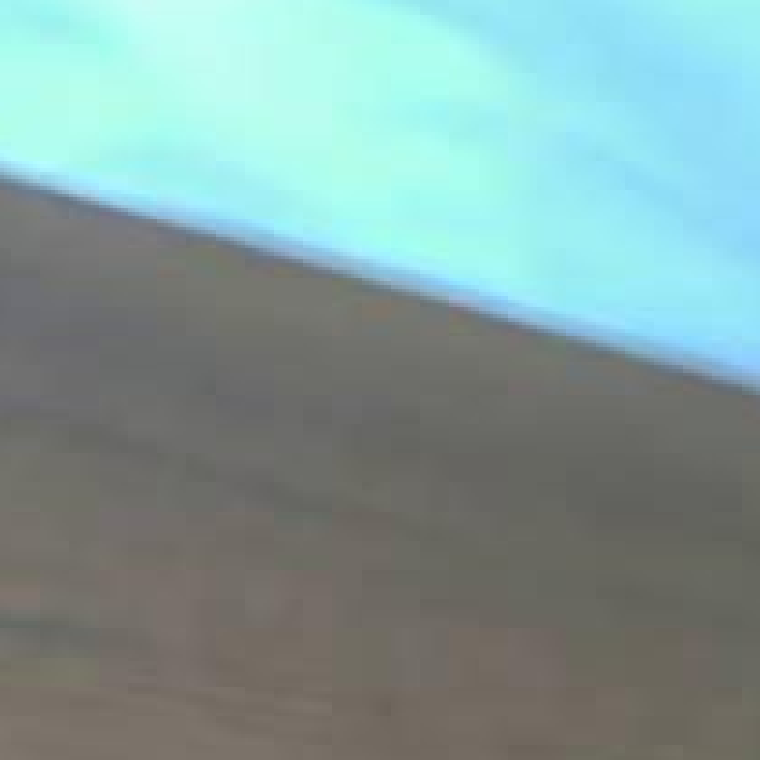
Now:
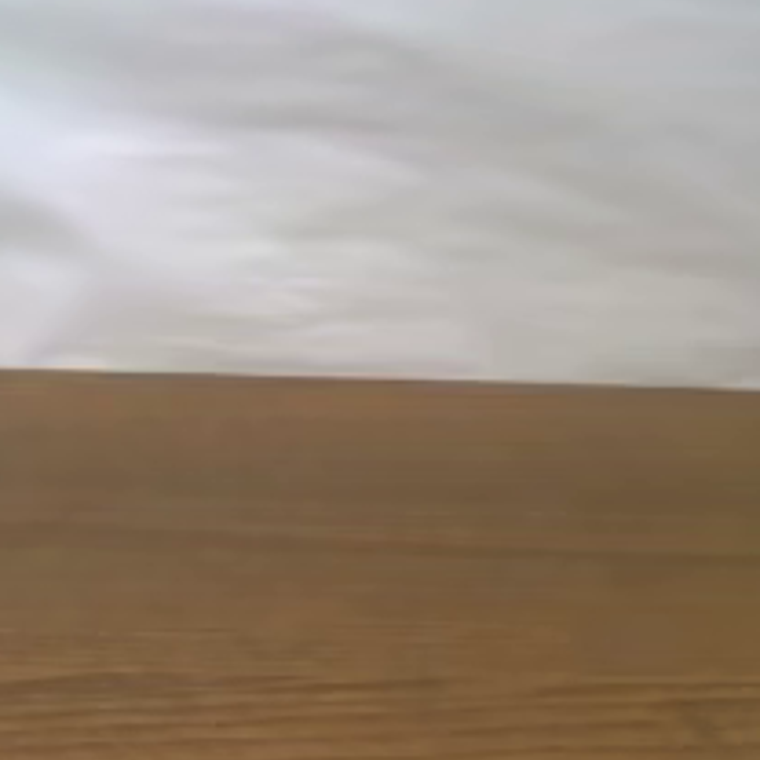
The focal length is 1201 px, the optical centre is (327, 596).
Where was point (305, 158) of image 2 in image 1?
[402, 44]
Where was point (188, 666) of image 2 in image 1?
[158, 632]
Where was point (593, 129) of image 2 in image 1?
[719, 98]
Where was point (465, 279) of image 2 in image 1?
[536, 216]
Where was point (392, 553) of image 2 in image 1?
[390, 530]
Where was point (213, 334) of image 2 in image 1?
[255, 202]
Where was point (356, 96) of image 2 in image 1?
out of view
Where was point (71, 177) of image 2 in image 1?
out of view
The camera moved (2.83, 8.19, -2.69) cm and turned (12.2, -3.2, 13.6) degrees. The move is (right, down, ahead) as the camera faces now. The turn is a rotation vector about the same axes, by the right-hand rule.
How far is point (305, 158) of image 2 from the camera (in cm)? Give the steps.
Match in image 1: (402, 44)
Lens distortion: small
With the camera's turn undone = (402, 44) rotated by (-12.2, 3.2, -13.6) degrees = (367, 318)
Shift in y = 318 - 158 = 160 px
Pixels from centre = 318 - 596 = -278 px
Depth = (focal length · move down - pixels from centre · move ahead) / shift = (1201 · 8.19 - (-278) · (-2.69)) / 160 = (9836.19 - 747.82) / 160 = 9088.37 / 160 = 56.8 cm
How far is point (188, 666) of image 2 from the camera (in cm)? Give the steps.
Match in image 1: (158, 632)
Lens distortion: small
With the camera's turn undone = (158, 632) rotated by (-12.2, 3.2, -13.6) degrees = (266, 923)
Shift in y = 923 - 666 = 257 px
Pixels from centre = 923 - 596 = 327 px
Depth = (focal length · move down - pixels from centre · move ahead) / shift = (1201 · 8.19 - 327 · (-2.69)) / 257 = (9836.19 - (-879.63)) / 257 = 10715.82 / 257 = 41.7 cm
